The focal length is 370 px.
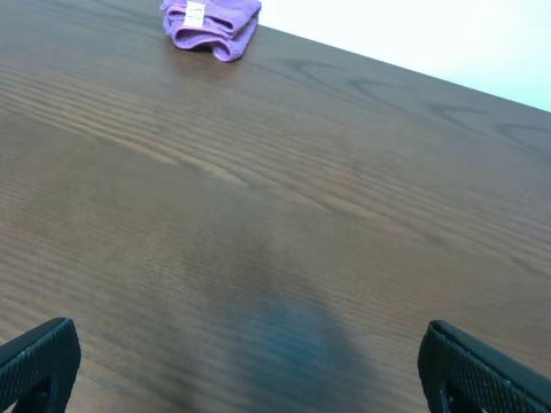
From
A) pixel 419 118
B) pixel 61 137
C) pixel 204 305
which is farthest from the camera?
pixel 419 118

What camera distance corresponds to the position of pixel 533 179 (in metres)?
0.447

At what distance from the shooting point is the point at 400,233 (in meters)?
0.329

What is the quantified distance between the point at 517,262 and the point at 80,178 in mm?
376

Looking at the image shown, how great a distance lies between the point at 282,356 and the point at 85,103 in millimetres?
290

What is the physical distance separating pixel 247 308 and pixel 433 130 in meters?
0.347

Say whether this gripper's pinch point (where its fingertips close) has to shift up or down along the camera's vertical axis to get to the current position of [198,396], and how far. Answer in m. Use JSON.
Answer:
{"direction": "down", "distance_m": 0.071}

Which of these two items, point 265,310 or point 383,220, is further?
point 383,220

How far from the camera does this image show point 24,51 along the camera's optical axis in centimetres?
37.6

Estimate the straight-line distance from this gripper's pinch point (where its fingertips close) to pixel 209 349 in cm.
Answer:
13.8

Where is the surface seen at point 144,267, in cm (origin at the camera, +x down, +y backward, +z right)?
(4.1, -24.4, -8.8)

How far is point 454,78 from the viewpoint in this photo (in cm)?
60.6

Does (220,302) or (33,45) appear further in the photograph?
(33,45)

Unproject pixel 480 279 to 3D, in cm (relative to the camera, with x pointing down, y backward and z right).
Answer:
(6.0, -31.7, 16.6)

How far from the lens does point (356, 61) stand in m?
0.559

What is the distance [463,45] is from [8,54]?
1.968 feet

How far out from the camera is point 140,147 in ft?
1.053

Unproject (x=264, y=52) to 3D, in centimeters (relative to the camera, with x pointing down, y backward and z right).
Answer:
(-20.9, -50.5, -1.6)

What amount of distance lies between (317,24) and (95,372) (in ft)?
1.815

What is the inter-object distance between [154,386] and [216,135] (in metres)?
0.231

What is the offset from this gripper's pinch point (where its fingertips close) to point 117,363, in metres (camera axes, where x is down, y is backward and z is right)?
(0.054, -0.106, -0.080)

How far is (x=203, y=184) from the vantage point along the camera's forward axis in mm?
310

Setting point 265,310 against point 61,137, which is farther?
point 61,137

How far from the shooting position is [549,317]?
307 mm

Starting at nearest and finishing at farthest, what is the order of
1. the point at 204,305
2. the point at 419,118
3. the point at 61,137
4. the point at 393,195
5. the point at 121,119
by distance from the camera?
1. the point at 204,305
2. the point at 61,137
3. the point at 121,119
4. the point at 393,195
5. the point at 419,118

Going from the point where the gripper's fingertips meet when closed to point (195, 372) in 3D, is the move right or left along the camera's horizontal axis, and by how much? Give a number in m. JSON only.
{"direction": "left", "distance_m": 0.037}

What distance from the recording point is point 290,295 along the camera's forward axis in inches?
10.21
